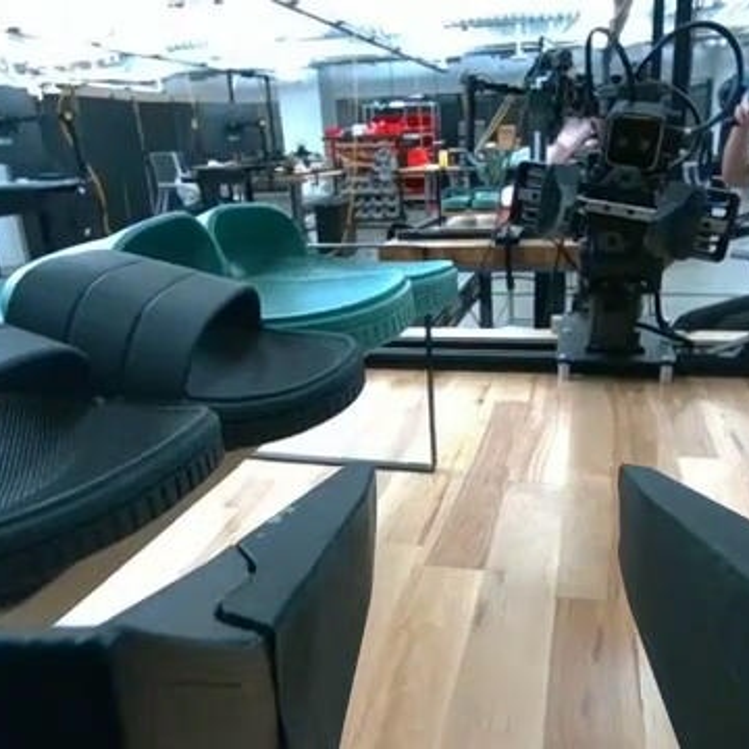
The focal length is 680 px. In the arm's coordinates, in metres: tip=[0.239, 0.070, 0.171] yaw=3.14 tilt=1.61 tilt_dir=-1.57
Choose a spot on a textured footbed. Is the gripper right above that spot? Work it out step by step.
Textured footbed: at (17, 479)
Where the gripper would land: below the image
Gap right in the image ≈ -0.128 m
Gap up in the image ≈ 0.066 m
Image right, in the arm's axes = (cos(yaw), sin(yaw)) = (cos(3.14), sin(3.14)) = (-1.000, 0.002)
Image up, in the arm's axes = (-sin(yaw), cos(yaw)) = (-0.002, -1.000)
Move = gap right * image right + gap up * image up = -0.128 * (-1.000, 0.002) + 0.066 * (-0.002, -1.000) = (0.128, -0.066) m
Target = tip + move = (0.239, 0.070) + (0.128, -0.066) = (0.367, 0.004) m
Length of the move = sqrt(0.128^2 + (-0.066)^2) = 0.144 m
Lined up (within 0.02 m)? 0.144 >= 0.02, so no
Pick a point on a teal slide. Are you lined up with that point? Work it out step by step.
Teal slide: at (263, 248)
Where the gripper would land: below the image
Gap right in the image ≈ -0.142 m
Gap up in the image ≈ 0.387 m
Image right, in the arm's axes = (cos(yaw), sin(yaw)) = (cos(3.14), sin(3.14)) = (-1.000, 0.002)
Image up, in the arm's axes = (-sin(yaw), cos(yaw)) = (-0.002, -1.000)
Move = gap right * image right + gap up * image up = -0.142 * (-1.000, 0.002) + 0.387 * (-0.002, -1.000) = (0.141, -0.387) m
Target = tip + move = (0.239, 0.070) + (0.141, -0.387) = (0.380, -0.317) m
Length of the move = sqrt(0.141^2 + (-0.387)^2) = 0.412 m
Lined up (within 0.02 m)? 0.412 >= 0.02, so no
